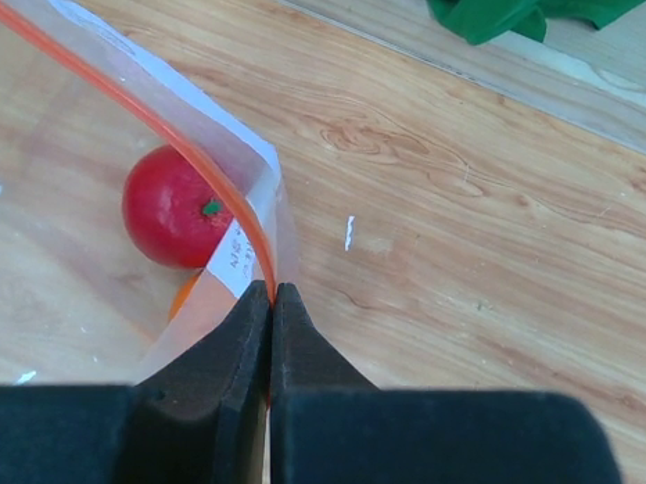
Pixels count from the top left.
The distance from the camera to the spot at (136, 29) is 403 millimeters.
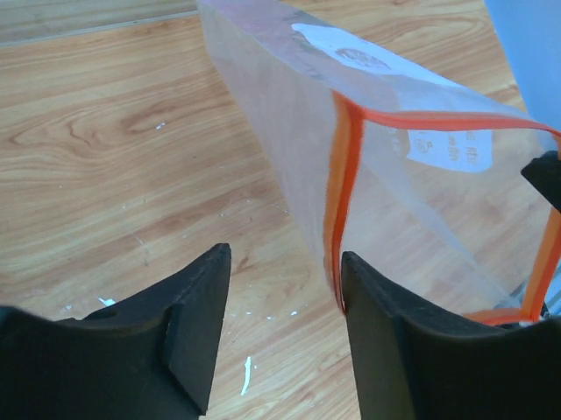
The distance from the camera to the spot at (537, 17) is 514 millimeters.
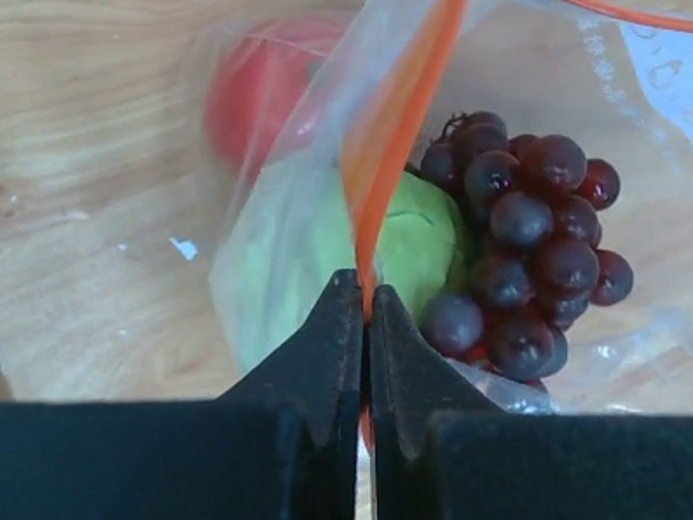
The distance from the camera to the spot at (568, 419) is 35 millimeters.
